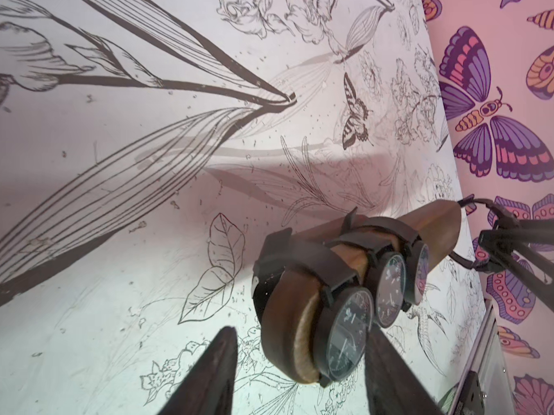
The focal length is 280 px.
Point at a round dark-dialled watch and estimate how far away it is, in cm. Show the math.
Pixel: (386, 272)
Edges: (352, 231), (400, 307)
Span in the image = sqrt((400 - 352)**2 + (307 - 231)**2) = 90 px
True span ~ 5.2 cm
Distance = focal length * true span / span in the image = 280 * 5.2 / 90 = 16.2 cm
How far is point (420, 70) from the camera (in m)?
0.52
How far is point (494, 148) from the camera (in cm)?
57.2
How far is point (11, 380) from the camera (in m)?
0.11
